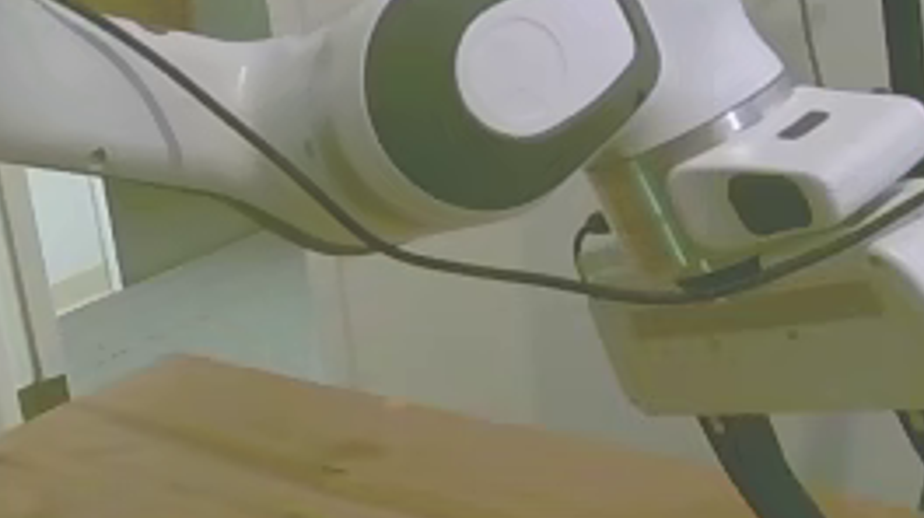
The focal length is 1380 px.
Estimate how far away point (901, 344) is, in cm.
47.7
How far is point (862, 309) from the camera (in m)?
0.484
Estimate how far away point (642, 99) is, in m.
0.483
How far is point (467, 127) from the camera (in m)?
0.445
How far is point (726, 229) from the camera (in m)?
0.493
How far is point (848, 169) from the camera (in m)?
0.457
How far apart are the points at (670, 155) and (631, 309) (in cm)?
11.5
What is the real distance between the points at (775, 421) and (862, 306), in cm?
11.9
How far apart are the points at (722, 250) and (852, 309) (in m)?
0.052
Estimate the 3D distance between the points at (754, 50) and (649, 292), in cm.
11.9
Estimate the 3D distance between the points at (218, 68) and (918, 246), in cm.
26.7
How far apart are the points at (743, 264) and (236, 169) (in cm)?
19.9
